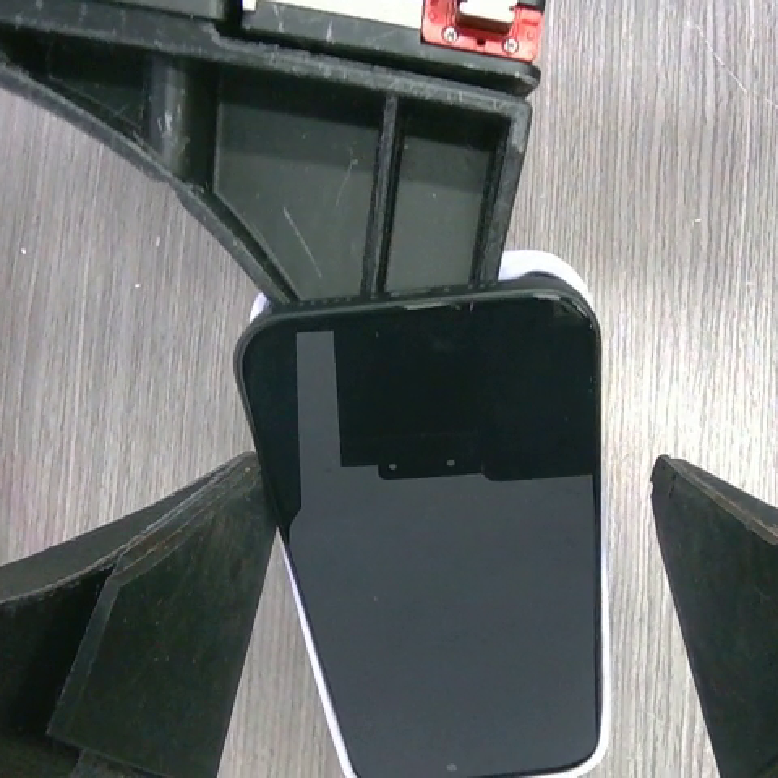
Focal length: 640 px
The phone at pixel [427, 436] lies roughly 2.6 cm from the fingertips.
